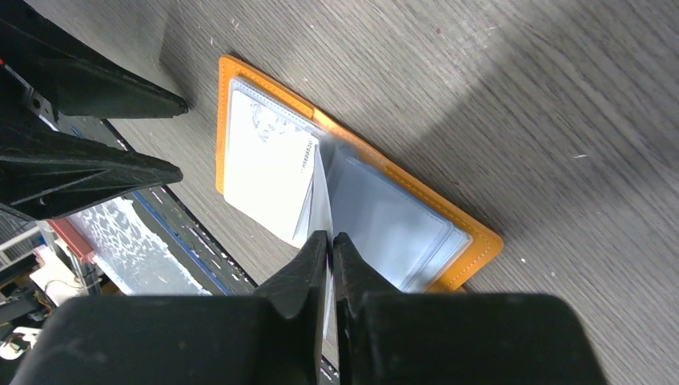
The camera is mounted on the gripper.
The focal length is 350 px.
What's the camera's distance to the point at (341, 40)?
~13.6 centimetres
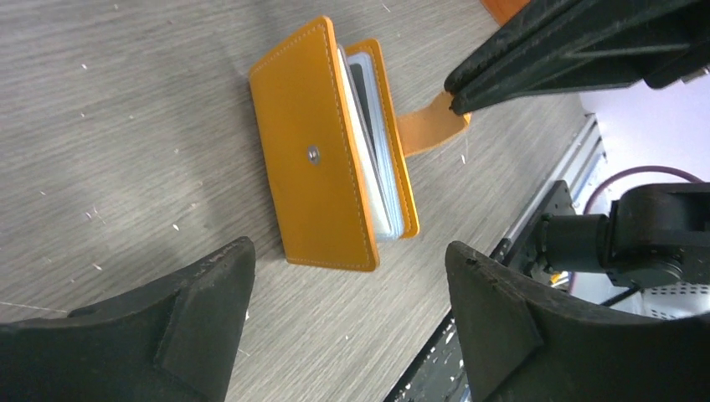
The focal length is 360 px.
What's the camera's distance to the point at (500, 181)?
~37.5 centimetres
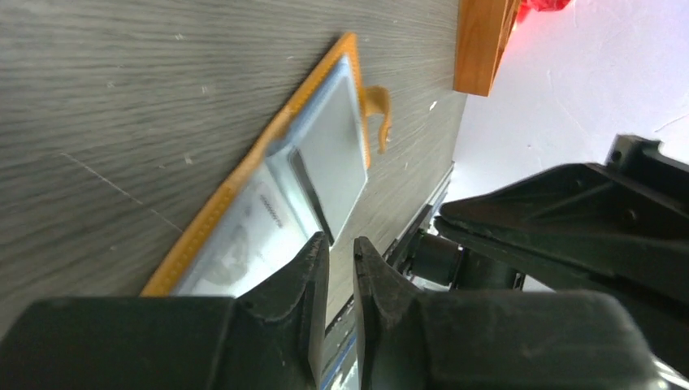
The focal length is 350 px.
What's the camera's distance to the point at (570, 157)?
~63.6 centimetres
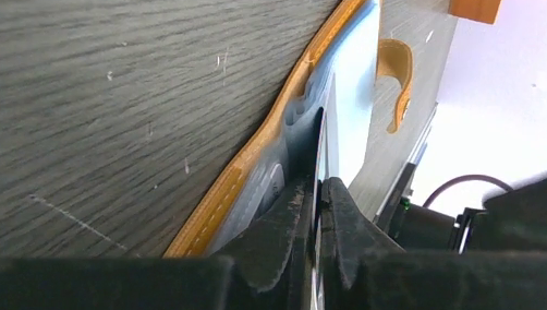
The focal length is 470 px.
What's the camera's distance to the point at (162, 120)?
~8.5 centimetres
